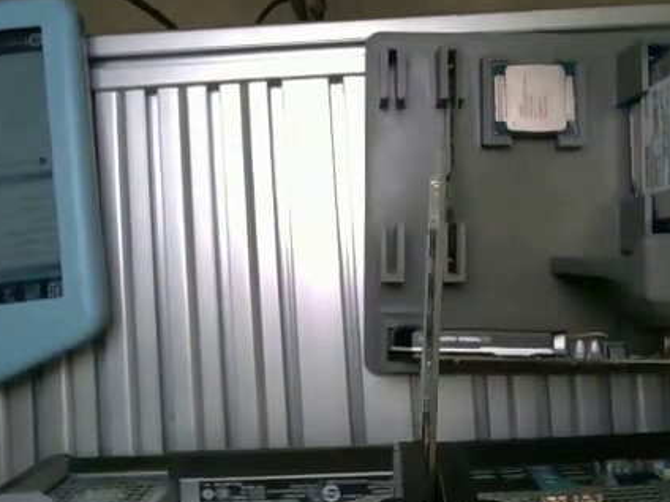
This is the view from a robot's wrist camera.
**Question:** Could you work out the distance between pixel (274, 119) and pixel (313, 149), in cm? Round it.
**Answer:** 3 cm

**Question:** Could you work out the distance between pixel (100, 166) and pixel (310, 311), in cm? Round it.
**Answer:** 16 cm

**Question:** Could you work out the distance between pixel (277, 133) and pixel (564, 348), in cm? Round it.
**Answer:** 22 cm

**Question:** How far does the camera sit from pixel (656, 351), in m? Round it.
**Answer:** 0.30 m

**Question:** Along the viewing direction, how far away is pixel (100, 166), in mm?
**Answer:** 408 mm

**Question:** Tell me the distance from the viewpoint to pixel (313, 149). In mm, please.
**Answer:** 403 mm

